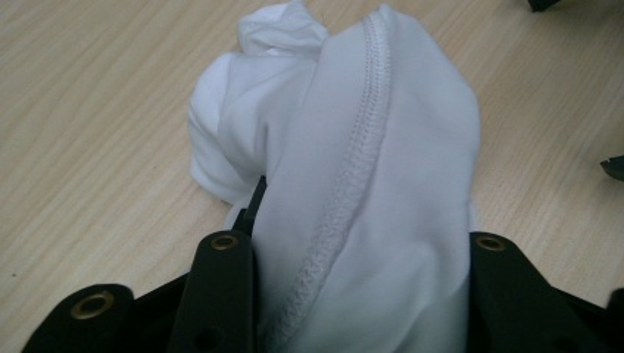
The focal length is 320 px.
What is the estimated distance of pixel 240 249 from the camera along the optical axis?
0.240 feet

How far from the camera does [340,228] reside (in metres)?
0.067

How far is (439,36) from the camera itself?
16.9 cm

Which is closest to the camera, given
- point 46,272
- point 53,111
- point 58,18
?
point 46,272

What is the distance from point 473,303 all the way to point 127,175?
5.95 inches

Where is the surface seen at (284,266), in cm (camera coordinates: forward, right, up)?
(7.1, -0.6, -2.0)

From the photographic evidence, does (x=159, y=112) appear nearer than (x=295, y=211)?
No

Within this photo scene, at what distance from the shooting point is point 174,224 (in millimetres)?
143

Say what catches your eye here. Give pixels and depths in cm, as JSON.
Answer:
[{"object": "white cloth", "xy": [368, 184], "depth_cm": 7.1}]

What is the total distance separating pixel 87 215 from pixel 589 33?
0.265 m

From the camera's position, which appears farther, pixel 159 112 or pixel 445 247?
pixel 159 112

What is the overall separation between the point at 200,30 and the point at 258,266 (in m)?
0.153

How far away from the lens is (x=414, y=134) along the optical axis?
0.258ft

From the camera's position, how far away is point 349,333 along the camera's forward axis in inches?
2.60

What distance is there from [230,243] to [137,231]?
8.8 centimetres

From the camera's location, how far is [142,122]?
0.526 ft

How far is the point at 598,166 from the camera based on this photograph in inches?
5.59

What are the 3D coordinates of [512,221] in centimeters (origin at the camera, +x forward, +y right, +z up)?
(13.6, 8.6, -1.9)
